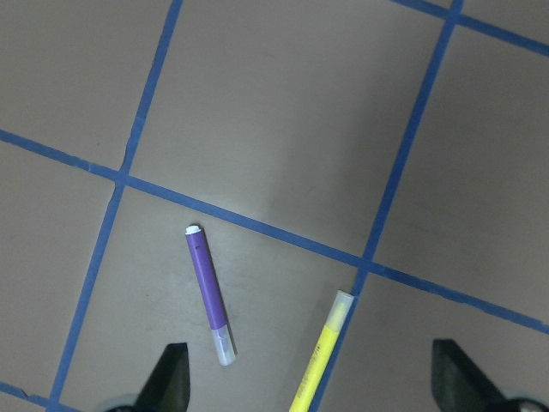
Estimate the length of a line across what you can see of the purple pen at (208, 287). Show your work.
Physical size: about 13.7 cm
Endpoints: (192, 226), (229, 364)
Apparent size = sqrt((229 - 192)^2 + (364 - 226)^2) = 143 px
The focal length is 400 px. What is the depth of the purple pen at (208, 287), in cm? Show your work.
Depth = focal length * physical size / apparent size = 400 * 13.7 / 143 = 38.3 cm
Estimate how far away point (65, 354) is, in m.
0.387
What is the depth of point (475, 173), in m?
0.366
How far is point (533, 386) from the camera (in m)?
0.381
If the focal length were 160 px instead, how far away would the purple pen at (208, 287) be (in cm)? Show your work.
Depth = focal length * physical size / apparent size = 160 * 13.7 / 143 = 15.3 cm
